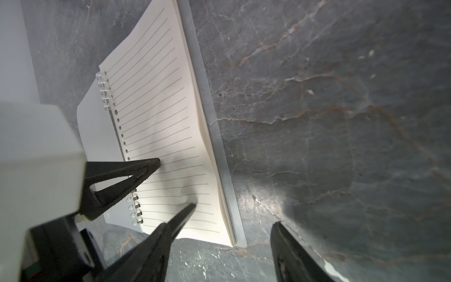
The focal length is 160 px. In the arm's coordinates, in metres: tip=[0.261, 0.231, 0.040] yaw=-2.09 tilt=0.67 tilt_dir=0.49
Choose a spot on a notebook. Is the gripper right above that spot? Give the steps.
Notebook: pixel (225, 175)
Going straight down, the gripper lands at: (245, 205)
Gap right in the picture ≈ -0.018 m
Gap up in the picture ≈ 0.019 m
Picture right, in the arm's axes = (cos(yaw), sin(yaw)) = (cos(-2.09), sin(-2.09)) = (-0.496, -0.868)
Picture up, in the arm's axes = (-sin(yaw), cos(yaw)) = (0.868, -0.496)
Move = gap right × picture right + gap up × picture up = -0.018 × (-0.496, -0.868) + 0.019 × (0.868, -0.496) = (0.025, 0.006) m
Goal = tip + move = (0.261, 0.231) + (0.025, 0.006) = (0.286, 0.237) m
Distance to move = √(0.025² + 0.006²) = 0.026 m
Lined up (within 0.02 m)? 0.026 ≥ 0.02, so no
